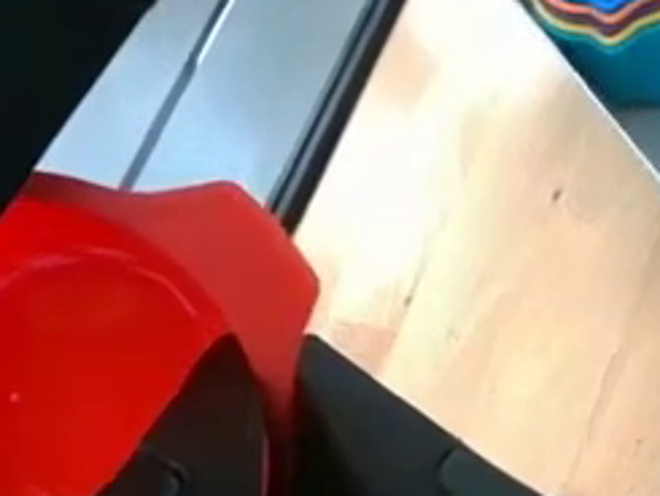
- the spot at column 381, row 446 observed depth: 77 millimeters
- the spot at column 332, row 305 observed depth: 428 millimeters
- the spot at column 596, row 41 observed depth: 327 millimeters
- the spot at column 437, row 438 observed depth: 80 millimeters
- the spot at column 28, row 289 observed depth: 122 millimeters
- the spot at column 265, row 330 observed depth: 100 millimeters
